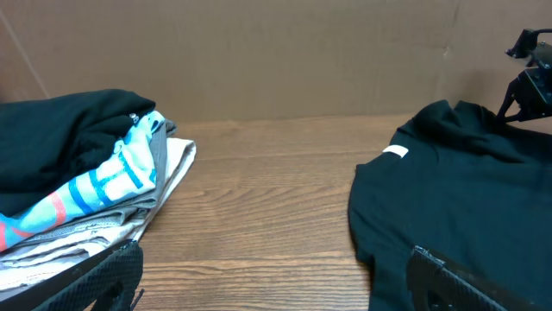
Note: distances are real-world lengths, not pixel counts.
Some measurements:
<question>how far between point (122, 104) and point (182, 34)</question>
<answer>Roughly 21.2 centimeters in a straight line.</answer>
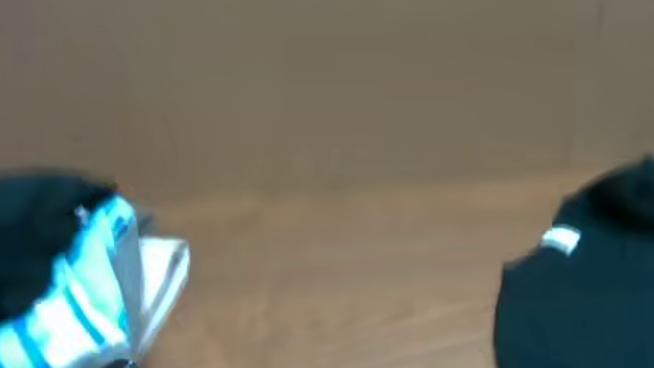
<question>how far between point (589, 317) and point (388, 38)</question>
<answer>Roughly 36.5 centimeters in a straight line.</answer>
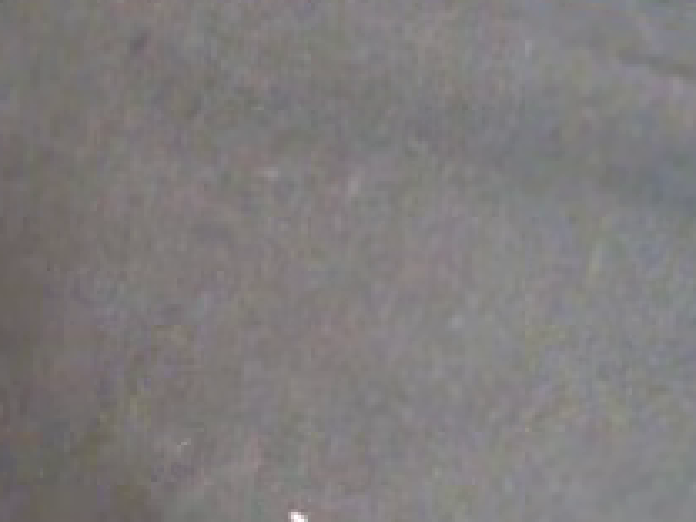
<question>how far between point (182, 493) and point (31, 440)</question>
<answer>Roughly 2.5 centimeters in a straight line.</answer>
